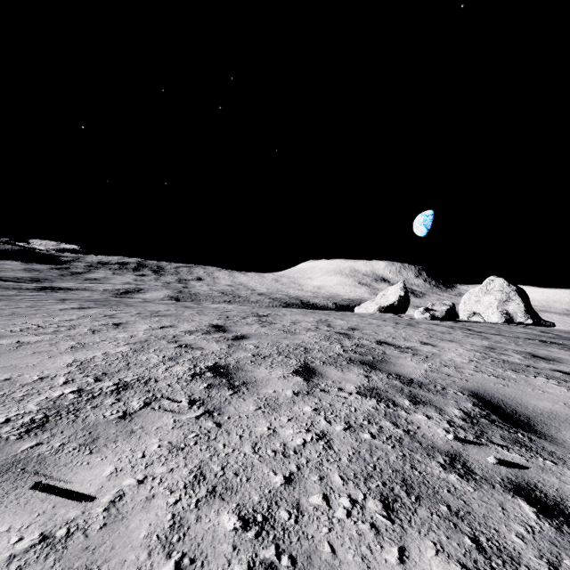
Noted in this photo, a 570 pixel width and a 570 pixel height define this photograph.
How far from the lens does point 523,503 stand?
1450mm

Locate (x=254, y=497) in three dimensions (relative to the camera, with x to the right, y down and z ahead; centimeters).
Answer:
(-15, 104, 140)

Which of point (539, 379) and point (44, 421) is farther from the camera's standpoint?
point (539, 379)

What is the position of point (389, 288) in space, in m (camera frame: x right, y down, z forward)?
(14.79, 0.44, 40.28)

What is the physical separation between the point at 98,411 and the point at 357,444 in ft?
6.36

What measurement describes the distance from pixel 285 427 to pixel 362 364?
2.30m

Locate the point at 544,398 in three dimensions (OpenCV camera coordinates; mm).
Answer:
(2820, 1233, 3096)

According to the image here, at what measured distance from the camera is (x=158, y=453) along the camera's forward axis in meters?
1.70

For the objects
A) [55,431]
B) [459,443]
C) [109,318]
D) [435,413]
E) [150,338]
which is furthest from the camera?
[109,318]

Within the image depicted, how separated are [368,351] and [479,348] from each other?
2.88 m

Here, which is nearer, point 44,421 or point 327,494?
point 327,494

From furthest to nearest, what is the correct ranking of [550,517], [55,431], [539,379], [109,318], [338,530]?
[109,318]
[539,379]
[55,431]
[550,517]
[338,530]

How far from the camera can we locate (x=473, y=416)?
252 cm

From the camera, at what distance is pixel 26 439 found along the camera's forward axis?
1.78 metres

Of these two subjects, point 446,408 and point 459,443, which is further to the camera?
point 446,408

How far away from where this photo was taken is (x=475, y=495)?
4.86ft

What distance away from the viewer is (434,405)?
2711mm

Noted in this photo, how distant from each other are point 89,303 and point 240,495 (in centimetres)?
1246

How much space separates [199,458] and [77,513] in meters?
0.59

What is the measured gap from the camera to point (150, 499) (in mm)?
1354

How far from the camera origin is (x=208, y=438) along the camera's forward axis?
1886 mm

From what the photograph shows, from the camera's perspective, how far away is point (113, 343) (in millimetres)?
4316

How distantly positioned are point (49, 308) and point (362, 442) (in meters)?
9.86
